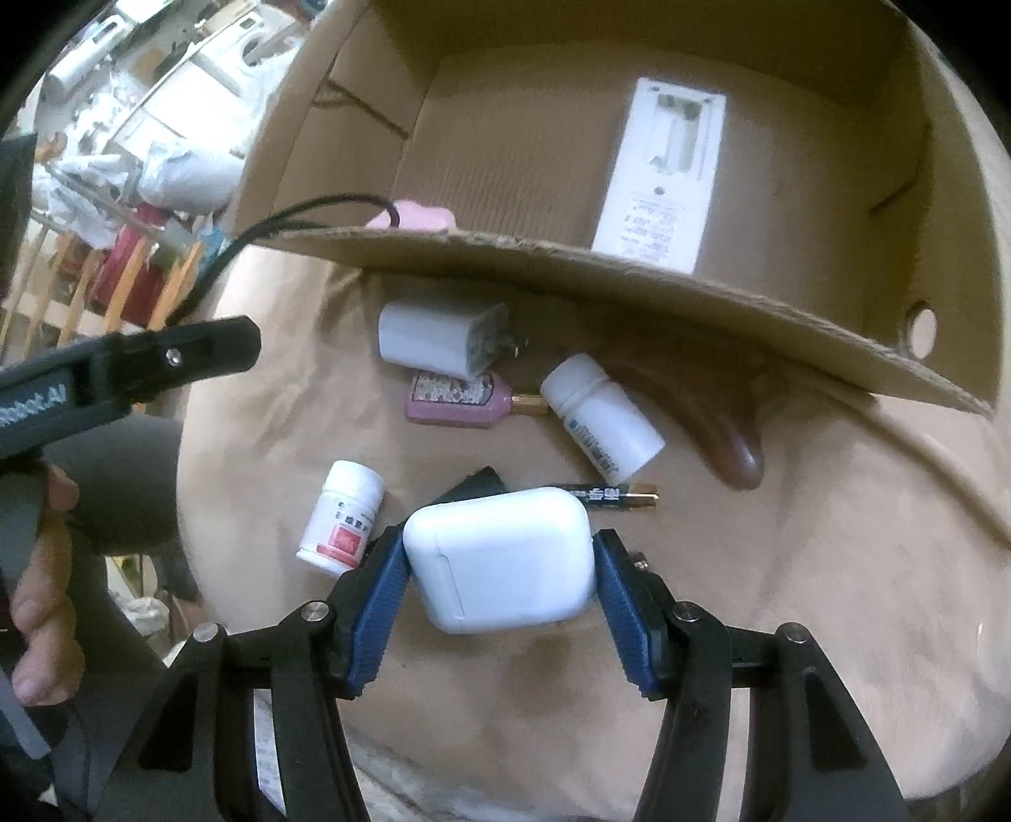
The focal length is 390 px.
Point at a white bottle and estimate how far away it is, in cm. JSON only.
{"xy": [605, 423], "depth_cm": 13.2}
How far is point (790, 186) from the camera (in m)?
0.12
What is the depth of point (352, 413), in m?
0.18
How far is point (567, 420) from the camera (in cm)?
14.0
